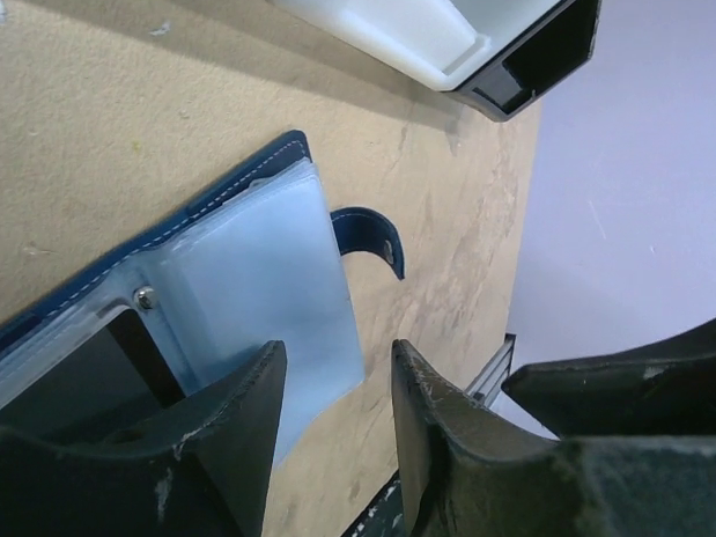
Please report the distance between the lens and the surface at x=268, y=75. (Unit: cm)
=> Depth: 14.8cm.
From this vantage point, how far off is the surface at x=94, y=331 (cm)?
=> Roughly 10.0cm.
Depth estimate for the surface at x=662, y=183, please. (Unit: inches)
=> Estimated at 22.4in.
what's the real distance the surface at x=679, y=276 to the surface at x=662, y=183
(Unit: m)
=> Just about 0.121m.
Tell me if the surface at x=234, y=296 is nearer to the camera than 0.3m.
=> yep
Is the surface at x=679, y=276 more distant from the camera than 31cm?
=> yep
